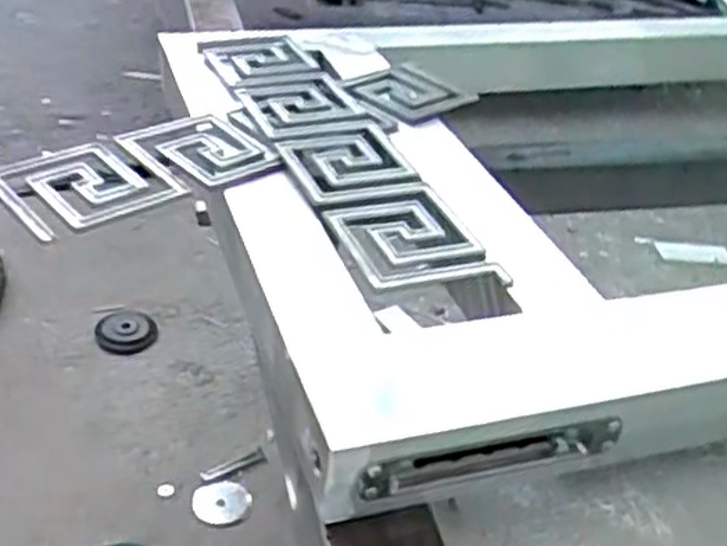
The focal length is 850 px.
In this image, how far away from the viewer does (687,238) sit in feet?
5.879

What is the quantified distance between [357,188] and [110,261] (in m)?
0.994

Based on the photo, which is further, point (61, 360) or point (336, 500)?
point (61, 360)

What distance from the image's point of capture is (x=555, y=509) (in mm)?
1147

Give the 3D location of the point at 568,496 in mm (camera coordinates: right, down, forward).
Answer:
(278, 303, 1152)

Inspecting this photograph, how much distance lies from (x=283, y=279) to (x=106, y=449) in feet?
1.456

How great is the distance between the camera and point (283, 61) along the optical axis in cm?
102.4

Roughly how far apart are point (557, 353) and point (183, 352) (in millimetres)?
595

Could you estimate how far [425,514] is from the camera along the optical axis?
0.580 meters

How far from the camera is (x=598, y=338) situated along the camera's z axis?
1013 mm

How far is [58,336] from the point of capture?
131.1 cm

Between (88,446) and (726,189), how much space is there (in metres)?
1.034

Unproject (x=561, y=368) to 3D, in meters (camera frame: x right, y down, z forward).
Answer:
(0.240, 0.117, 1.038)

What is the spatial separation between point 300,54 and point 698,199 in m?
0.670

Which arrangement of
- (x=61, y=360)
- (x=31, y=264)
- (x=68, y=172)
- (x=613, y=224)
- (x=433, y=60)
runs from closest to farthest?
(x=68, y=172), (x=433, y=60), (x=61, y=360), (x=31, y=264), (x=613, y=224)

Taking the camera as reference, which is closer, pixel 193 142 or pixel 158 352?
pixel 193 142

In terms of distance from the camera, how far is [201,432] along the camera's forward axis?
1192 mm

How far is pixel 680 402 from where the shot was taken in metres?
0.616

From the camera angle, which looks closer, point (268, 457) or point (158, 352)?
point (268, 457)

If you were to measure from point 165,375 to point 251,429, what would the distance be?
7.12 inches

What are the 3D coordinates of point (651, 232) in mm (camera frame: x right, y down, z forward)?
(597, -83, 1783)

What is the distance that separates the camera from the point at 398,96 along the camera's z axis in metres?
1.009

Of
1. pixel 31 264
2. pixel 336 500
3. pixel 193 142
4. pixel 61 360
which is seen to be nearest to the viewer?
pixel 336 500
